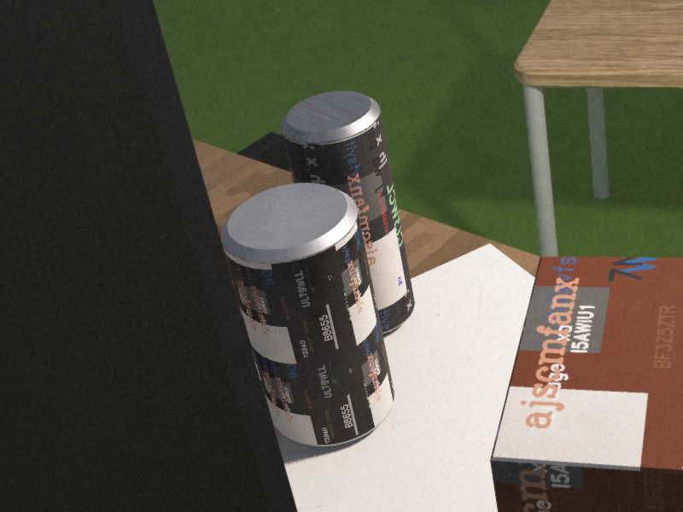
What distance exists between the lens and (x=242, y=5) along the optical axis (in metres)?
3.397

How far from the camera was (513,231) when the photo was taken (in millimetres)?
2149

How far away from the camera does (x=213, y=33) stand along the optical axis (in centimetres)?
325.2

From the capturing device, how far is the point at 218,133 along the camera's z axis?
2717 mm

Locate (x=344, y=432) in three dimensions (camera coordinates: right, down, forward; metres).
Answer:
(0.001, 0.088, 0.576)

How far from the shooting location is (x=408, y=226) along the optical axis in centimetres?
74.6

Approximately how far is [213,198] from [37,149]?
0.571 metres

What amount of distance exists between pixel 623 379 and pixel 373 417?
23.7 centimetres

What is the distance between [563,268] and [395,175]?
1.997m

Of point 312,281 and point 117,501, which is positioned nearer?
point 117,501

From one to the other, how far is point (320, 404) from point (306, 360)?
0.029 meters

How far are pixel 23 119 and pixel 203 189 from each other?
2.10 inches

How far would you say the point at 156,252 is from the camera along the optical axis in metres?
0.283

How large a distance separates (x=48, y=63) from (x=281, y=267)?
27.8cm

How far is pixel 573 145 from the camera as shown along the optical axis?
237.3 centimetres

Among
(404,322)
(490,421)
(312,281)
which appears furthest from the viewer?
(404,322)

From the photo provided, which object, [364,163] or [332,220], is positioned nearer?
[332,220]

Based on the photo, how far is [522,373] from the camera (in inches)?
14.58

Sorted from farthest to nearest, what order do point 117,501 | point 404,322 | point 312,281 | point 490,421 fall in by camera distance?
point 404,322 > point 490,421 > point 312,281 > point 117,501

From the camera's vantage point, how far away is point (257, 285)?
531 millimetres

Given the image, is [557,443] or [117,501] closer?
[117,501]

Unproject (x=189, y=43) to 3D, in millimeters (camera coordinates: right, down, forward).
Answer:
(-425, -597, 3226)

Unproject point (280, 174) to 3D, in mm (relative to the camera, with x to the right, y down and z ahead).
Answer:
(-44, -59, 835)
